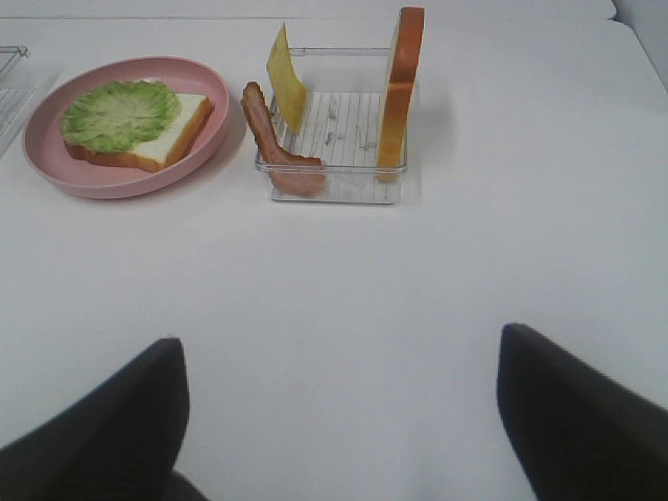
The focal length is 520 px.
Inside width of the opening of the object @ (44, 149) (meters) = 0.199
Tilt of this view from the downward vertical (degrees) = 38
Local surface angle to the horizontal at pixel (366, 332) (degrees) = 0
